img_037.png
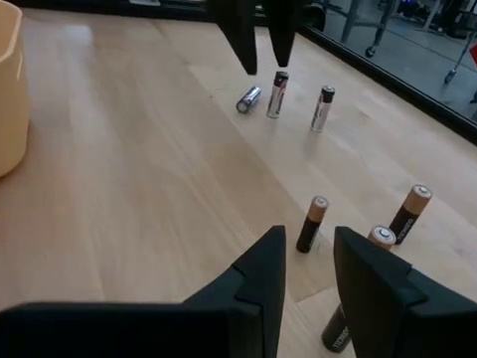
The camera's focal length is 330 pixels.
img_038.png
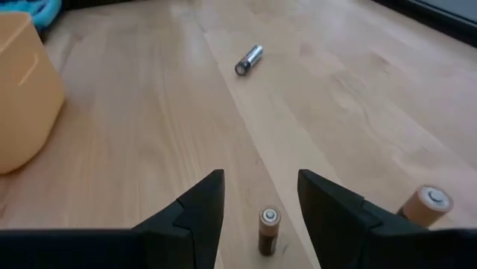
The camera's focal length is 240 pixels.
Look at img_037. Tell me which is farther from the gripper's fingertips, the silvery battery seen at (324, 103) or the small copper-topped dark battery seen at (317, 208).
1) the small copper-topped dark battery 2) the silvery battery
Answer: 2
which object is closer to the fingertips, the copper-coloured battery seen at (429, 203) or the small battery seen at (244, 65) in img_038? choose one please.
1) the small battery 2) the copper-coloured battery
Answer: 2
